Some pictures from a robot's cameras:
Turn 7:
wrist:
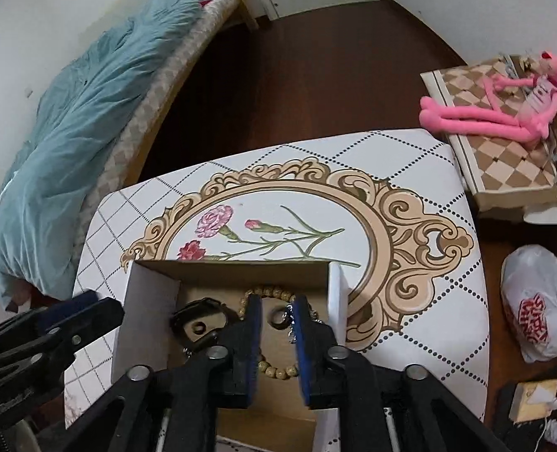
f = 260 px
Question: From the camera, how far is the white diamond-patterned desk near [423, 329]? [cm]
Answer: 16 centimeters

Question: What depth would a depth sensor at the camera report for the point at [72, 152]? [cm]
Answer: 38 centimeters

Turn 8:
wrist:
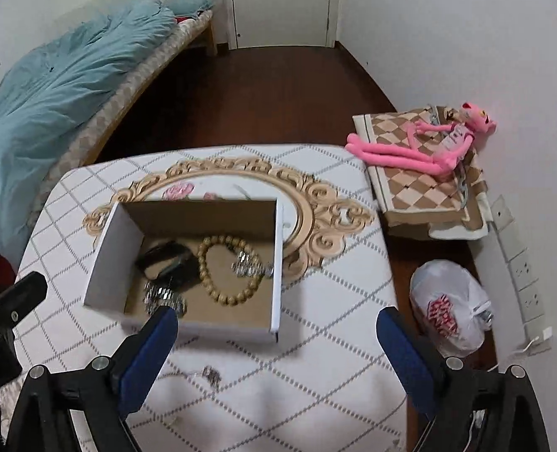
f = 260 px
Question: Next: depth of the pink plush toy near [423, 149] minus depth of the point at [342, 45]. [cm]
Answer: -104 centimeters

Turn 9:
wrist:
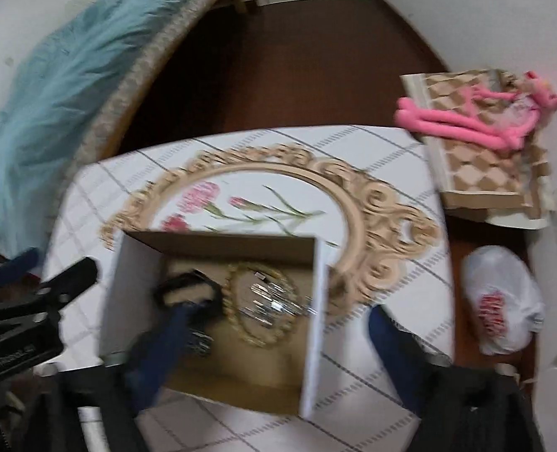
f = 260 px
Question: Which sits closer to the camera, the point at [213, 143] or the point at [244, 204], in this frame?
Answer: the point at [244, 204]

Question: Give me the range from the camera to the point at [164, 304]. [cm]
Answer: 24 centimeters

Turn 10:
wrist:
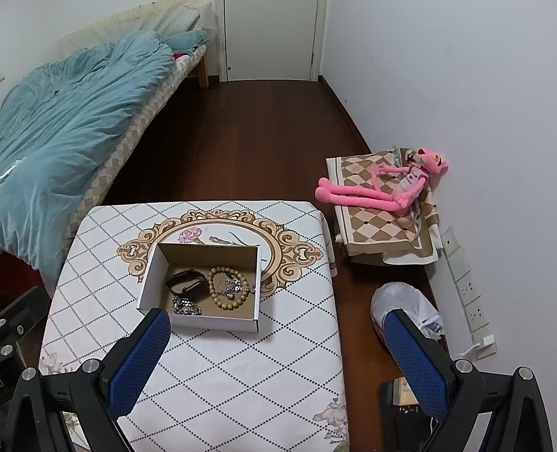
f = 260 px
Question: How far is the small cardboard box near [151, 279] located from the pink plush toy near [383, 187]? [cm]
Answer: 86 centimeters

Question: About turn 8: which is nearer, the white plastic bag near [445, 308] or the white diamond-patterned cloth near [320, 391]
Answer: the white diamond-patterned cloth

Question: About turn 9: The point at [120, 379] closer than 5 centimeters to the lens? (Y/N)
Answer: N

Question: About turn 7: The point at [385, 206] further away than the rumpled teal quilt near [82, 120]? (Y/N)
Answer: N

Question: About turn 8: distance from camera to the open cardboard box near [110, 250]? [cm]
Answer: 22 centimeters

